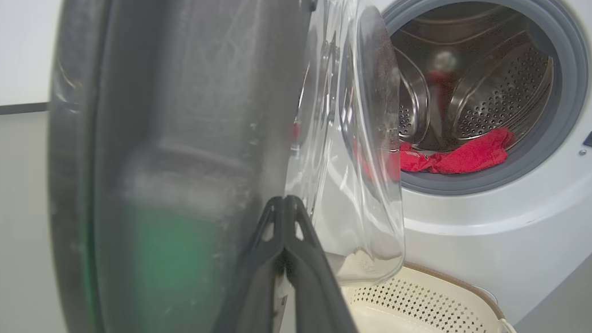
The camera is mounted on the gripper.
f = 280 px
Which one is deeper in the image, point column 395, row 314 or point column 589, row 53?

Point column 395, row 314

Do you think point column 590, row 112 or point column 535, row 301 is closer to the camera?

Point column 590, row 112

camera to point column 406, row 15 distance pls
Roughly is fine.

381 millimetres

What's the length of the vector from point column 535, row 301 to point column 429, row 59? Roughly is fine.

562 millimetres

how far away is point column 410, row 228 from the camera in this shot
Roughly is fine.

535 millimetres

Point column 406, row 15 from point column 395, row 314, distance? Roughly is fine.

576 millimetres

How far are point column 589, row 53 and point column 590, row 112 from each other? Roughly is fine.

77 millimetres

